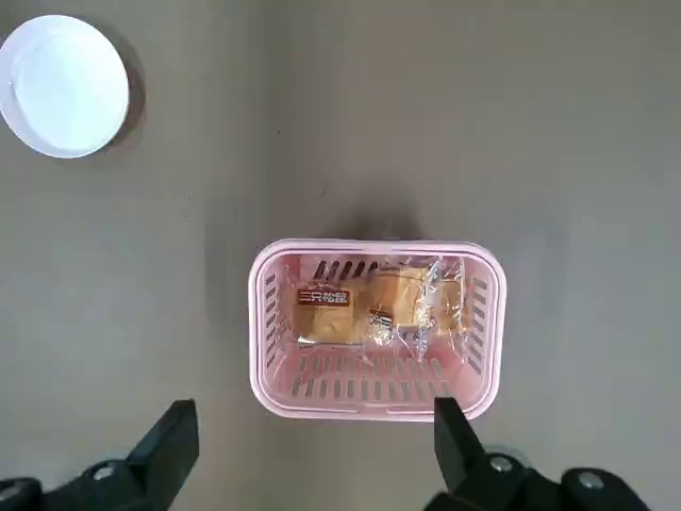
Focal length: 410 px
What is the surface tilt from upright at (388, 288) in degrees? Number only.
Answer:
28
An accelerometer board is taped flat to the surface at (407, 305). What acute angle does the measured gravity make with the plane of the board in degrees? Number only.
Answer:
85
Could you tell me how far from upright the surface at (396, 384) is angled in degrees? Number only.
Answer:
9
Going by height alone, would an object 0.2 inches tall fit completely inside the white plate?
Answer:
yes
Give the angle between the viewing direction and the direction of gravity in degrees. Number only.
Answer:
8
